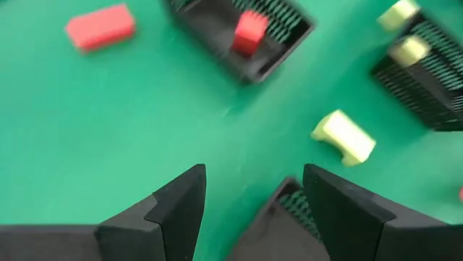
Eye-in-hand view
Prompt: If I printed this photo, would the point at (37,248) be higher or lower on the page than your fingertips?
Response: In the photo, the point at (37,248) appears lower than the fingertips.

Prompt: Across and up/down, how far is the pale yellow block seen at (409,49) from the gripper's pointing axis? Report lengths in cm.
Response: The gripper should go 24.4 cm right and 5.4 cm up.

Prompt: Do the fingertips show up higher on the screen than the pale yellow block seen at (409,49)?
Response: No.

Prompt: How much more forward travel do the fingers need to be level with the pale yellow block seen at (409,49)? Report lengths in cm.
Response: Roughly 26.2 cm ahead of the tips.

